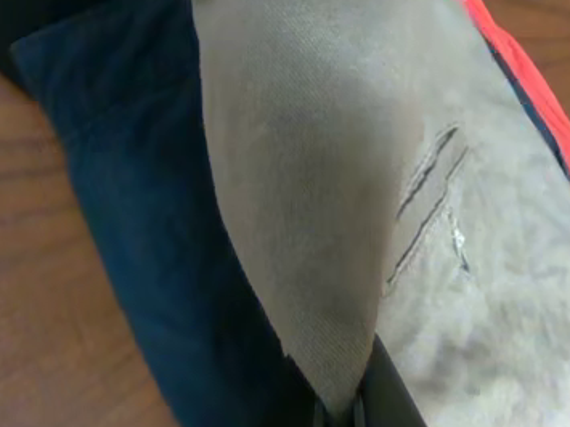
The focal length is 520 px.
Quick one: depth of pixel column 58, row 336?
21.5 cm

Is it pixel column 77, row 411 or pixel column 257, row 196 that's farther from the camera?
pixel column 77, row 411

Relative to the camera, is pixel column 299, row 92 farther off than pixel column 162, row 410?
no

